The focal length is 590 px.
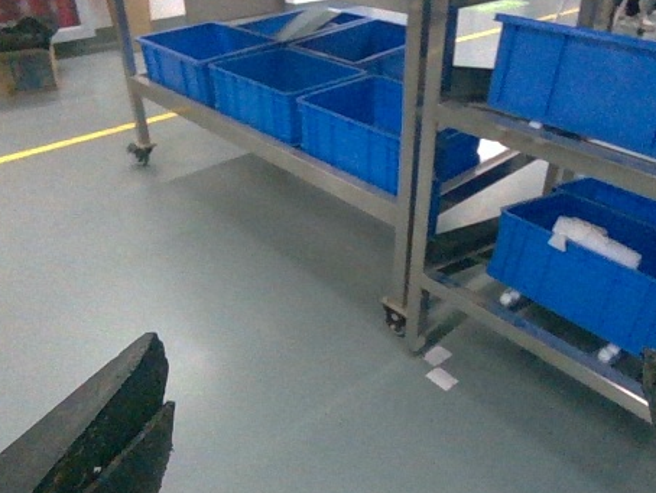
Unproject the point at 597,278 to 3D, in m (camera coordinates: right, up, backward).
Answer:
(0.541, -0.064, -1.147)

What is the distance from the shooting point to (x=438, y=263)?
1.396m

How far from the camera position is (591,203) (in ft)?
4.744

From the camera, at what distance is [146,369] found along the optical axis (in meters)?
0.093

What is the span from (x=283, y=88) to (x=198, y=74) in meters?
0.316

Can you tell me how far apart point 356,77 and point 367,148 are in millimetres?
414

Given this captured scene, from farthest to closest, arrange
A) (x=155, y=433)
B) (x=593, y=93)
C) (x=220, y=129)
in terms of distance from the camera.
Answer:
1. (x=220, y=129)
2. (x=593, y=93)
3. (x=155, y=433)

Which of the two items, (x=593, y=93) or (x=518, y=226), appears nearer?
(x=593, y=93)

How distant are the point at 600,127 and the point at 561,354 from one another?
45.1 cm

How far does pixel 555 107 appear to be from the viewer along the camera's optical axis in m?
1.008

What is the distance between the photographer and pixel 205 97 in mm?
1989

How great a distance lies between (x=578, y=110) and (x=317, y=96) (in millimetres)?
834

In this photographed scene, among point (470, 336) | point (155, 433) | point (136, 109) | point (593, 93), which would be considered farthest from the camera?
point (136, 109)

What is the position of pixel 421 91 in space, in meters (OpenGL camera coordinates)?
(0.193, 0.321, -1.191)

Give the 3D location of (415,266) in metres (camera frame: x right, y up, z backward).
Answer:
(0.206, -0.047, -1.368)

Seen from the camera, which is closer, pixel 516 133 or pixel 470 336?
pixel 516 133

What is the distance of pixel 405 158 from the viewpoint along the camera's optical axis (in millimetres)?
1285

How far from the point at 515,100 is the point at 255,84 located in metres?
0.886

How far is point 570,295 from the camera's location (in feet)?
3.946

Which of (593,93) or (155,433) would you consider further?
(593,93)

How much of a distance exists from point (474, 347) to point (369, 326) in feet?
0.945

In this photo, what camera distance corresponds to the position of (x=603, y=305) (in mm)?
1152

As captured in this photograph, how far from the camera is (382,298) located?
1.604m
